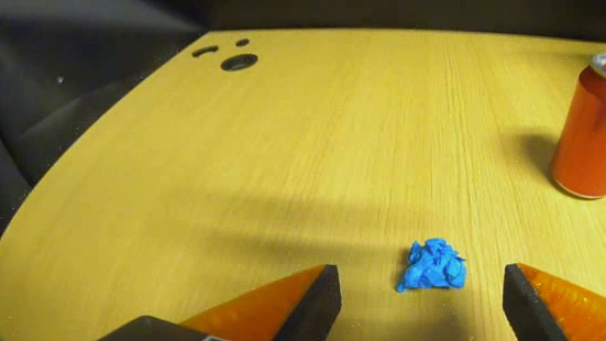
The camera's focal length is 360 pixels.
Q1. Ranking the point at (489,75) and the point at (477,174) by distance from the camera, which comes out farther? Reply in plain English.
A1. The point at (489,75) is the farther one.

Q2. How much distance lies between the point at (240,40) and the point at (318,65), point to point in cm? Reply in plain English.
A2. Close to 19.4 cm.

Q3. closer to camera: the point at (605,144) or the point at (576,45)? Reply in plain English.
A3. the point at (605,144)

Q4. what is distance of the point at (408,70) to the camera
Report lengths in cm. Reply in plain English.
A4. Depth: 39.5 cm.

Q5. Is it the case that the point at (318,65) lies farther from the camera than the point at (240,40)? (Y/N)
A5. N

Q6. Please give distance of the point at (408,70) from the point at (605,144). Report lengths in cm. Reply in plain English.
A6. That's roughly 26.8 cm.

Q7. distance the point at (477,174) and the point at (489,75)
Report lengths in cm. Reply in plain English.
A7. roughly 19.5 cm

